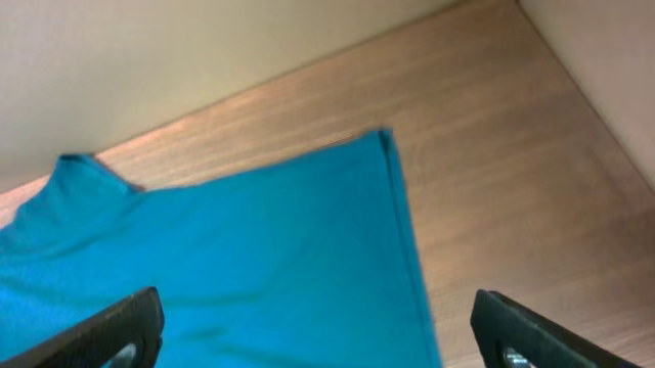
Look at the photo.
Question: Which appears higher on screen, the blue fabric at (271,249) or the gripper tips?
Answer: In the photo, the blue fabric at (271,249) appears higher than the gripper tips.

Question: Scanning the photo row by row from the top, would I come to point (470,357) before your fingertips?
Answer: No.

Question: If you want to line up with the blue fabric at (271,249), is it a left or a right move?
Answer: Left for the blue fabric at (271,249).

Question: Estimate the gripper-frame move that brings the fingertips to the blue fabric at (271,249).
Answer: Go 7.6cm left, 20.9cm down and 31.4cm forward.

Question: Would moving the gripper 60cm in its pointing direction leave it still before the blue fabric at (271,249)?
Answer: no

